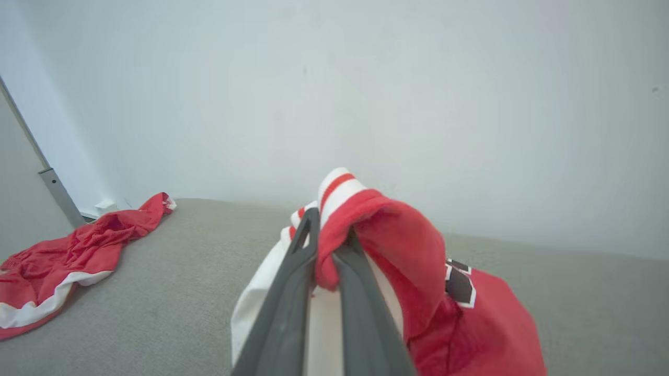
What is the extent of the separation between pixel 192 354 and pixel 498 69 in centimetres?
57.4

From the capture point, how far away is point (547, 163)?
446mm

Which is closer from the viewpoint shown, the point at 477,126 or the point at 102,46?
the point at 477,126

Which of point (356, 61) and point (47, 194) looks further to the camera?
point (47, 194)

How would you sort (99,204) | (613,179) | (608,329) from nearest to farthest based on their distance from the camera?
1. (608,329)
2. (613,179)
3. (99,204)

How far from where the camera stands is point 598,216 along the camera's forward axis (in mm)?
453

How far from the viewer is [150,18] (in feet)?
1.943

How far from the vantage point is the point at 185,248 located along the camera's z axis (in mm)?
399

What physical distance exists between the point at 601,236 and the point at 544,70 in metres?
0.331

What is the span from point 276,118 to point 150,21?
0.392m

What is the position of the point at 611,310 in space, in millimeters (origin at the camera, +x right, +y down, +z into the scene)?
(283, 107, 250)

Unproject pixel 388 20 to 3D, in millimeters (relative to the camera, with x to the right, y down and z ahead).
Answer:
(91, -321, 435)

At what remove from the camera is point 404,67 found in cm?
45.9

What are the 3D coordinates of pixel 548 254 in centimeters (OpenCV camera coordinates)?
(28.8, 6.3, 34.1)

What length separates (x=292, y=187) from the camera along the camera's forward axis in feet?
2.193

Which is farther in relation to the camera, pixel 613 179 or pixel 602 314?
pixel 613 179

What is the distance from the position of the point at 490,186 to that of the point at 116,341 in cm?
61.4

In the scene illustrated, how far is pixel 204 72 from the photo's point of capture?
1.996 ft

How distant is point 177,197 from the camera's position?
33.42 inches

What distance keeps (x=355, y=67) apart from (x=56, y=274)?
22.27 inches

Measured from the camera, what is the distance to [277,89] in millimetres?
562

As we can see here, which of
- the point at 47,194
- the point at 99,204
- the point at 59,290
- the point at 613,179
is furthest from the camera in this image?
the point at 99,204

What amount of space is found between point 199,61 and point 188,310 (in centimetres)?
57.8
